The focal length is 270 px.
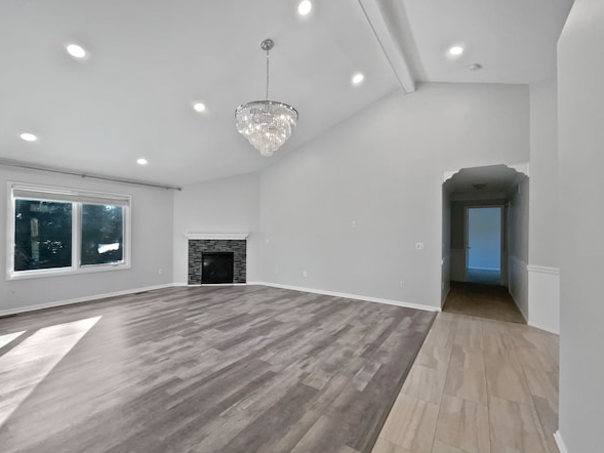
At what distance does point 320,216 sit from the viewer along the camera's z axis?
599cm

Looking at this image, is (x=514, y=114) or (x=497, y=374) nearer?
(x=497, y=374)

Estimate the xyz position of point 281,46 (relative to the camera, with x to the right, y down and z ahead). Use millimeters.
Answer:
(-271, -2291, 3509)

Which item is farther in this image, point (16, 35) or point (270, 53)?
point (270, 53)

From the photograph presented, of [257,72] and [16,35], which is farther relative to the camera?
[257,72]

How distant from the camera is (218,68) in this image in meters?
3.54

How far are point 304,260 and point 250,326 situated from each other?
262cm

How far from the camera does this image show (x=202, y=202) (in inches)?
274

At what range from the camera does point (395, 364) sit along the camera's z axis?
2773mm

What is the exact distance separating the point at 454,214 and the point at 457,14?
5.94m

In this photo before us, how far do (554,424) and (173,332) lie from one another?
12.5 ft

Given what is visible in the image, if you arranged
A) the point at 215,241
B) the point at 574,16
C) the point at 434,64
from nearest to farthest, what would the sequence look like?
the point at 574,16 → the point at 434,64 → the point at 215,241

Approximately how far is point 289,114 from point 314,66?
1177mm

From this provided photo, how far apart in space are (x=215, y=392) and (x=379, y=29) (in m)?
4.25

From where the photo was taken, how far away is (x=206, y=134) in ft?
15.8

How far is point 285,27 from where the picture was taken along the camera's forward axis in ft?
10.7

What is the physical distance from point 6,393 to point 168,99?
11.9 ft

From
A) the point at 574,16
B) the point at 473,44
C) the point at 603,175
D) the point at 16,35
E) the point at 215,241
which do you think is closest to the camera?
the point at 603,175

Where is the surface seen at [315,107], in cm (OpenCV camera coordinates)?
(23, -215, 497)

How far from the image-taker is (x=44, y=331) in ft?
11.5

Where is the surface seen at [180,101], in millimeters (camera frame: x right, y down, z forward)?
(-1758, -1796, 3896)

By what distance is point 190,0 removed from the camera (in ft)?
8.75

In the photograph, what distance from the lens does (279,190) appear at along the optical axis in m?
6.71
